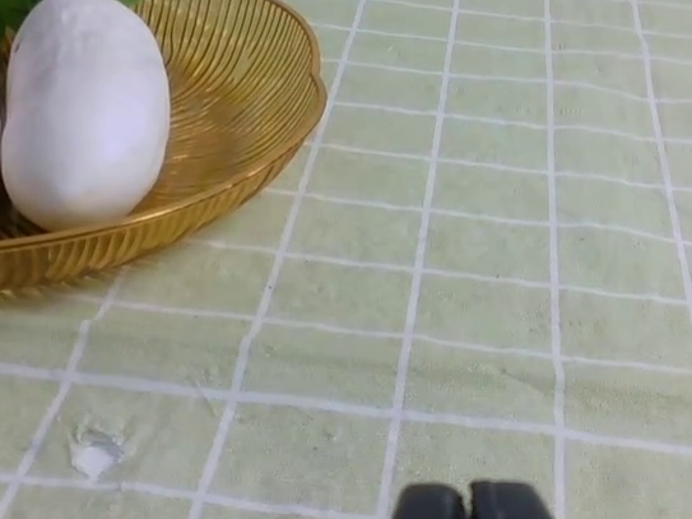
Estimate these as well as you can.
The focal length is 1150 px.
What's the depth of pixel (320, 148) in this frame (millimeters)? roughly 466 millimetres
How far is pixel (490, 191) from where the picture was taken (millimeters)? roughly 447 millimetres
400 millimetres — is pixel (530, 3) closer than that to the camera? no
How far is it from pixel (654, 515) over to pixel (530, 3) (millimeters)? roughly 364 millimetres
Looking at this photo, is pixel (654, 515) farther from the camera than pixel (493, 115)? no
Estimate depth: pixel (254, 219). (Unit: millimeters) roughly 420 millimetres
